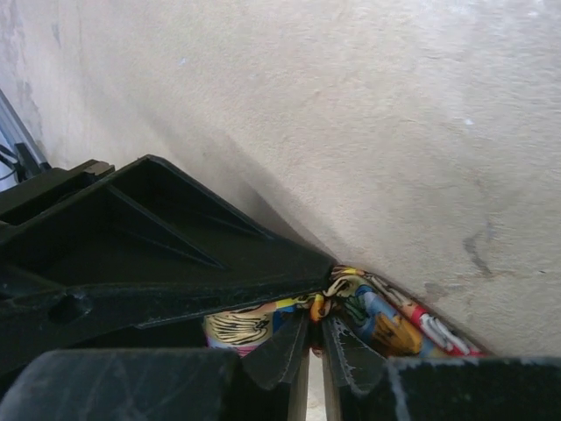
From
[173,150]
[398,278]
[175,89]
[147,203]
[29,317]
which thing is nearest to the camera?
[29,317]

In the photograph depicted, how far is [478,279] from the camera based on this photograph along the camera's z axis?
0.10m

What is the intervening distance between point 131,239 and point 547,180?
12.6 cm

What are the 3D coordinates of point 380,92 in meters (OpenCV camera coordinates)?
(0.029, -0.034, 0.106)

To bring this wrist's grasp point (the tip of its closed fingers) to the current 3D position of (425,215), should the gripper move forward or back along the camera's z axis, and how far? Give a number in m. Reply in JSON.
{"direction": "back", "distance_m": 0.039}

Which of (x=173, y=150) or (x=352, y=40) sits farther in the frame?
(x=173, y=150)

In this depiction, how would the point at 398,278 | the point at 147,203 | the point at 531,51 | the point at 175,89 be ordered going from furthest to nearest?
the point at 175,89 > the point at 147,203 > the point at 398,278 > the point at 531,51

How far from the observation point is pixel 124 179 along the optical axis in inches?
5.56

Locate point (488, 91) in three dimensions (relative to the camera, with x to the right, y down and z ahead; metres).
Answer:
(0.048, -0.028, 0.084)

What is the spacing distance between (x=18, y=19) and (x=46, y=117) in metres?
0.09

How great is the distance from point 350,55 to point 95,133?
0.26 metres

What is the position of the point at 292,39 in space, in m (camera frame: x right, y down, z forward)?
(0.004, -0.056, 0.126)

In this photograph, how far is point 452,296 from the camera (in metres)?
0.11

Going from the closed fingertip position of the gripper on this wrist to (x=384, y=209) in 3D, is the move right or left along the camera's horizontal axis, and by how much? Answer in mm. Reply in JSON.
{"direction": "right", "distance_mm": 20}

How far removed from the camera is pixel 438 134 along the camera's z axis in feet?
0.32

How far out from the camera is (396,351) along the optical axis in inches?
4.53

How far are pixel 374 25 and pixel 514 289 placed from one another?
0.08 meters

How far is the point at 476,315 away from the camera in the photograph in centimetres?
10.3

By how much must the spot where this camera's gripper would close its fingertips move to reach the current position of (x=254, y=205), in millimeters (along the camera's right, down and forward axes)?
(-24, -40, 27)

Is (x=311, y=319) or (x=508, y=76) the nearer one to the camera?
(x=508, y=76)

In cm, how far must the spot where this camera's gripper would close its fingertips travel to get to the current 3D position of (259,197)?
5.4

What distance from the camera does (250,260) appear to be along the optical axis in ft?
0.44

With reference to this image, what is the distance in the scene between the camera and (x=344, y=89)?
11.6 cm

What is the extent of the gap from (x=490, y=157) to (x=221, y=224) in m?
0.10

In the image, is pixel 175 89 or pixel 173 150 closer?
pixel 175 89

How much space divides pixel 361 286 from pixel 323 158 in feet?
0.15

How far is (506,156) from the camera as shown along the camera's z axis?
8.5 cm
